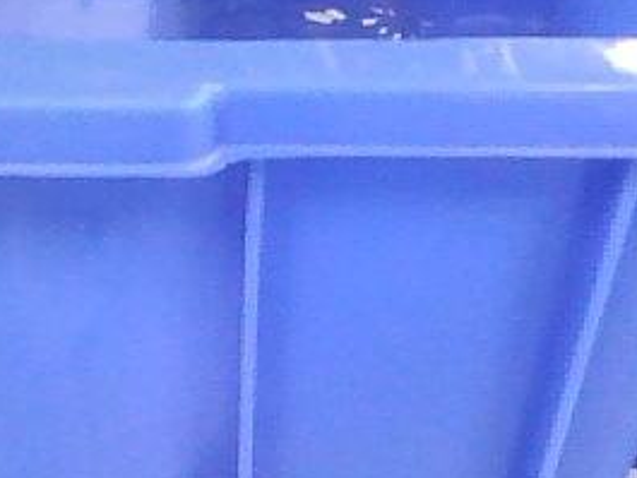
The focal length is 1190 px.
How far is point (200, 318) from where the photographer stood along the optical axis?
24.3 cm

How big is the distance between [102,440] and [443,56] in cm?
11.7

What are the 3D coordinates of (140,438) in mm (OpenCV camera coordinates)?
(-40, 45, 265)

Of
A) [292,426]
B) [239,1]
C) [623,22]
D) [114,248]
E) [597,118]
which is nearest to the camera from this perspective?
[597,118]

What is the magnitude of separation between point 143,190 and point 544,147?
2.81 inches

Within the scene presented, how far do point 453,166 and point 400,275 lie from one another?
2.7 cm

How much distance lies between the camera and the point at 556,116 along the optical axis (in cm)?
20.5

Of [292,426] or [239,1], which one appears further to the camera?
[239,1]

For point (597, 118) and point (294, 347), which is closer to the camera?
point (597, 118)

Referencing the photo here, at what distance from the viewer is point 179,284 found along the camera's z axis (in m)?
0.237

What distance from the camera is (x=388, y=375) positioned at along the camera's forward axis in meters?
0.259

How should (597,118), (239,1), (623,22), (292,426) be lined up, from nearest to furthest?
1. (597,118)
2. (292,426)
3. (623,22)
4. (239,1)

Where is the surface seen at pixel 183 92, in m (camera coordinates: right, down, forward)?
(-0.022, -0.025, 0.198)

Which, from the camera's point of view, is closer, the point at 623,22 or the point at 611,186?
the point at 611,186

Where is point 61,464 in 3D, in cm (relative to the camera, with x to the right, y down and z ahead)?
(-5.9, 5.2, 26.8)

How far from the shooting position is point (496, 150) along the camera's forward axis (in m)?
0.207

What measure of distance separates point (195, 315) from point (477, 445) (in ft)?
0.246

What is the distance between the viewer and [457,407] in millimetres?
267

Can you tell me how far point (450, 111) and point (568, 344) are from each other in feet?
0.228

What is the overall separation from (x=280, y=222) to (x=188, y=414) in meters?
0.058

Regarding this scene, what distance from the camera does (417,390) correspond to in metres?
0.263

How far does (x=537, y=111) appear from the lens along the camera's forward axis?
0.204 meters

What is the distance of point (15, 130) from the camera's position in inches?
7.63
